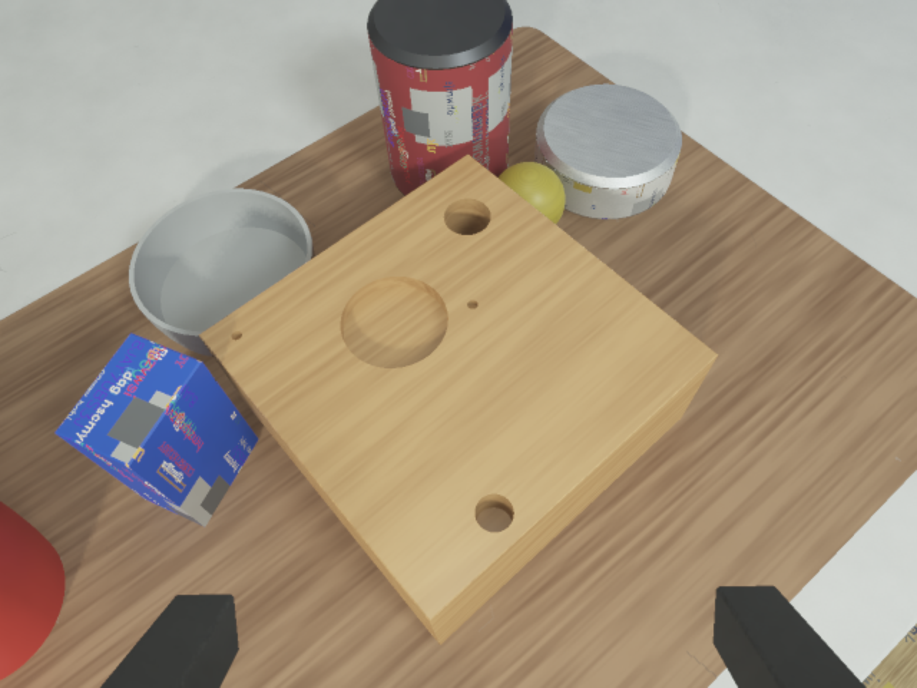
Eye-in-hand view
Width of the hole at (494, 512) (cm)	1.5cm
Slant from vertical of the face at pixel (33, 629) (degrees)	8 degrees
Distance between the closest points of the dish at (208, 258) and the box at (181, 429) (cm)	3.0cm
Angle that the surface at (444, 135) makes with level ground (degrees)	90 degrees
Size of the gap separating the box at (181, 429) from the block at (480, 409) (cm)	0.6cm
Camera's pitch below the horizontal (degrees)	60 degrees
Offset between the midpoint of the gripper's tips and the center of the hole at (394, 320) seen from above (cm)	15.2cm
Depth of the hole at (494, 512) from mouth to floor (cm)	1.8cm
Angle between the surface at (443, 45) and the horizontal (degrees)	0 degrees
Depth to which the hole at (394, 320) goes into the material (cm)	0.8cm
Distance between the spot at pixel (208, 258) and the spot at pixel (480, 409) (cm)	21.4cm
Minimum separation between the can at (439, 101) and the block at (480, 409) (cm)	1.8cm
